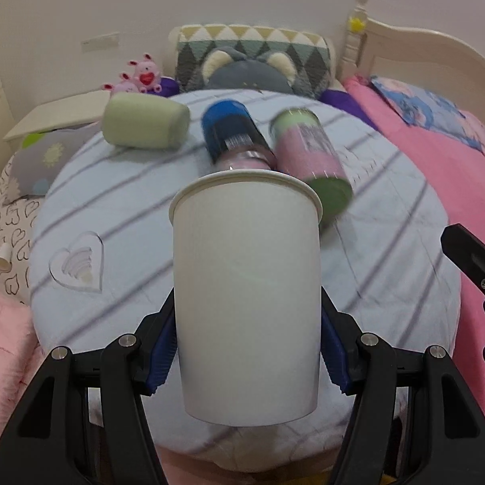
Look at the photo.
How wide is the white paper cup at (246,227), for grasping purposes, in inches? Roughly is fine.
2 in
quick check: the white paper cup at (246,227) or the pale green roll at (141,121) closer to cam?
the white paper cup
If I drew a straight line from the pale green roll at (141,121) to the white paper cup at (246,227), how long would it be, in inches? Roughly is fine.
10 in
